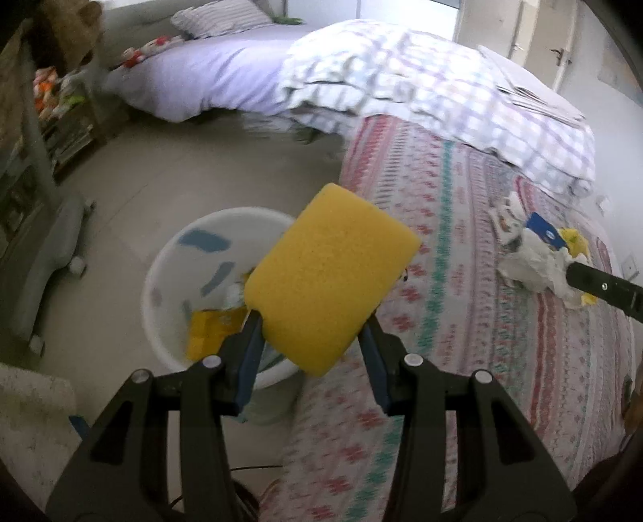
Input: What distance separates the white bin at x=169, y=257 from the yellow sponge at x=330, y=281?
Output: approx. 19.7 centimeters
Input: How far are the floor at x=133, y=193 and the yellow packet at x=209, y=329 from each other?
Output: approx. 75.8 centimeters
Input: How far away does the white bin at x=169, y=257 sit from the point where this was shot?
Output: approx. 22.9 centimeters
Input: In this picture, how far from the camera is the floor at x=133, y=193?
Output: approx. 69.9 centimeters
